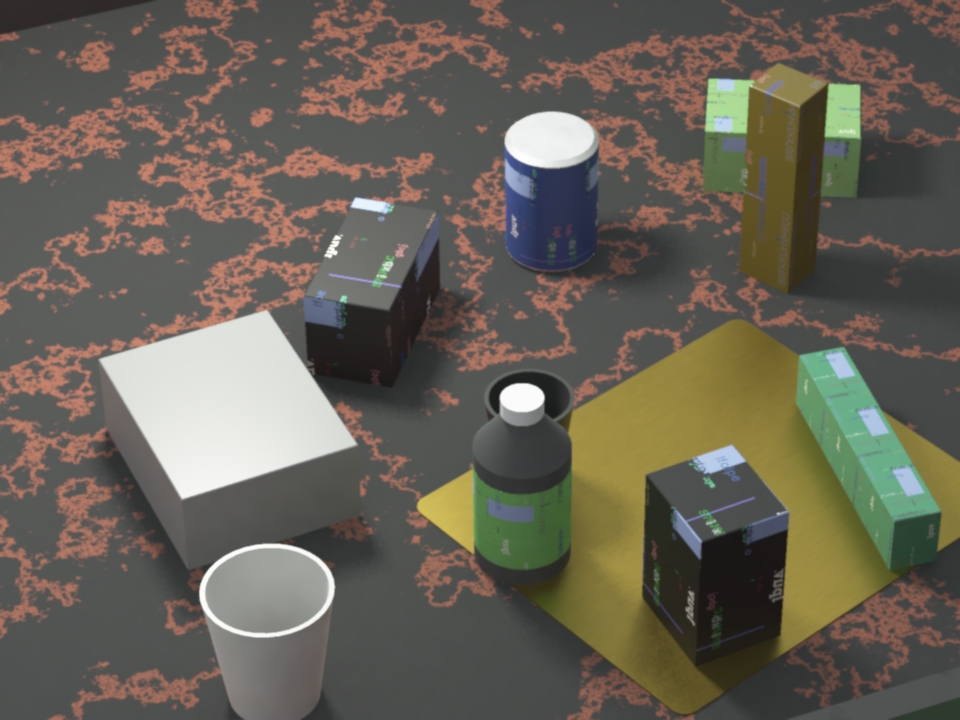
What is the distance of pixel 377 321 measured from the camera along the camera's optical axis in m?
2.335

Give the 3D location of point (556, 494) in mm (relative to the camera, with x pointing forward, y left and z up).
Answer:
(2159, -53, -94)

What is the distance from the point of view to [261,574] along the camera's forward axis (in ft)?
6.905

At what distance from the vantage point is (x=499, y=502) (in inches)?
84.93

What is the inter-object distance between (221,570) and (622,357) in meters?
0.448

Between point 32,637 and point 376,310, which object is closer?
point 32,637

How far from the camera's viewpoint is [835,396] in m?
2.284

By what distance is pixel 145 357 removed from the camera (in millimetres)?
2298

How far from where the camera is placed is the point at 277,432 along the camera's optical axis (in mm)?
2230

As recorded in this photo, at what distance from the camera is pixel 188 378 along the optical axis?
2.278 meters

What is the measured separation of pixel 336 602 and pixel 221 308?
352 millimetres

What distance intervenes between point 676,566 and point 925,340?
398 millimetres

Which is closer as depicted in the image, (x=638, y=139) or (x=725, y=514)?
(x=725, y=514)

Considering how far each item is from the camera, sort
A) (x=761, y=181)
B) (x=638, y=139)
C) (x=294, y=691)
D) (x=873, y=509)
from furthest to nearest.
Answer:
(x=638, y=139)
(x=761, y=181)
(x=873, y=509)
(x=294, y=691)

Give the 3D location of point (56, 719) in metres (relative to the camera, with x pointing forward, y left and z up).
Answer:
(2.106, 0.288, -0.244)

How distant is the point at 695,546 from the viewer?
2.073 m

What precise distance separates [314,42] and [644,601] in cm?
76.4
